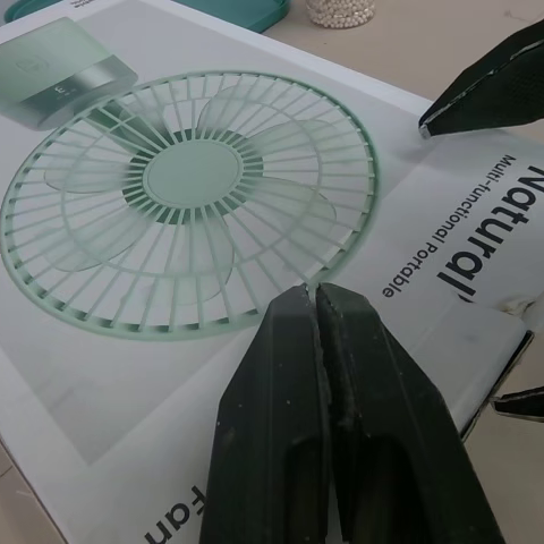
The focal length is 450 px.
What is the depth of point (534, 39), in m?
0.108
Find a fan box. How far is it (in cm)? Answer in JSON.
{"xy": [461, 235], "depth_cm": 11.3}
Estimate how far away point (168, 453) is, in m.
0.087
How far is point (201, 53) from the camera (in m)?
0.171
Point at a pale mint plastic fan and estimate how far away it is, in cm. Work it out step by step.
Location: (196, 195)
Opposite edges: (0, 234), (376, 178)
Size in the image = sqrt((376 - 0)**2 + (234 - 178)**2) = 380 px
Actual size ~ 10.5 cm
Distance = focal length * actual size / size in the image = 450 * 10.5 / 380 = 12.4 cm
